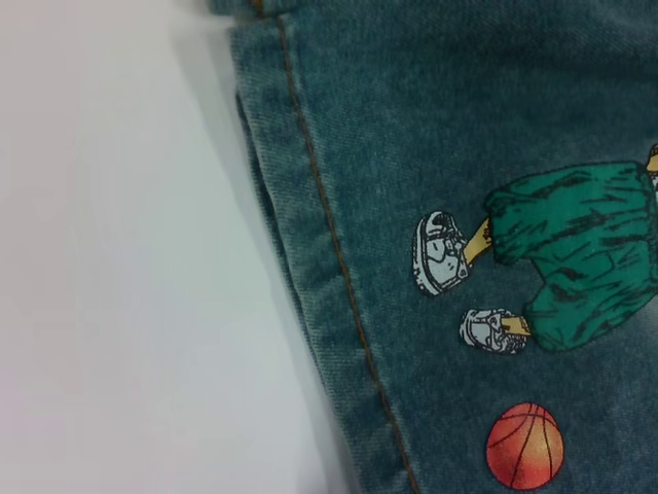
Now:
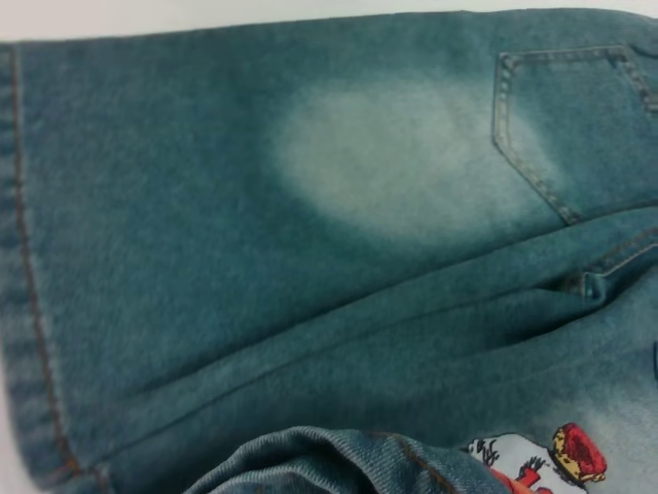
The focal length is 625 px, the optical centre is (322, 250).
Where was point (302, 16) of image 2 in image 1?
out of view
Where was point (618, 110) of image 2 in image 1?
out of view
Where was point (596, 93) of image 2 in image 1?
out of view
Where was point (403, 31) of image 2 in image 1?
out of view
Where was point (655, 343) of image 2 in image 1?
out of view
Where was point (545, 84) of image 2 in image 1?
out of view
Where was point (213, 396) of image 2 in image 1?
out of view
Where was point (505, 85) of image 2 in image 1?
out of view
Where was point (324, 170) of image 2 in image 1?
out of view
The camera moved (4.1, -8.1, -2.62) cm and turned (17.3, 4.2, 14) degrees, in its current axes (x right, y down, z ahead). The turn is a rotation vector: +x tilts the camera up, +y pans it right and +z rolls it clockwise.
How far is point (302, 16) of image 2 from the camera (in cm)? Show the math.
In image 1: out of view, so can't triangulate
Depth by eye ≈ 33.2 cm
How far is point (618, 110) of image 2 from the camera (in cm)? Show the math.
In image 1: out of view, so can't triangulate
Depth by eye ≈ 37.0 cm
